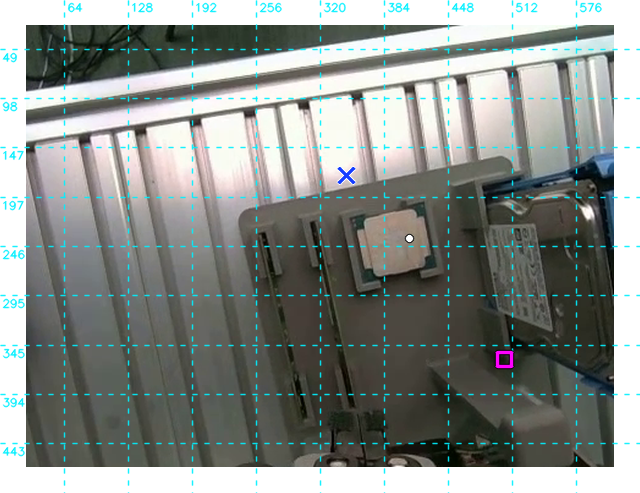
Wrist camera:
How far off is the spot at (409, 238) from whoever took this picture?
The camera is 13.3 inches from the spot at (409, 238).

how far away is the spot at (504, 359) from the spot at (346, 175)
7.2 inches or so.

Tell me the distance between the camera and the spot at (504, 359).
Looks like 14.0 inches.

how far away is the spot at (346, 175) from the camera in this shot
Approximately 14.0 inches.

